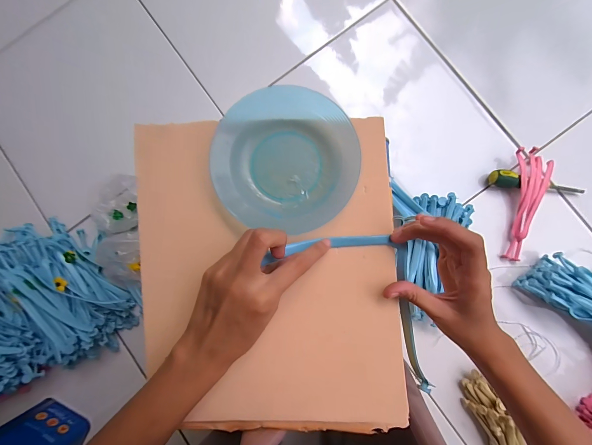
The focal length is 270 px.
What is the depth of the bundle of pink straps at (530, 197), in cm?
47.9
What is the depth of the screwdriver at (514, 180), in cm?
48.2
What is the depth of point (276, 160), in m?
0.24
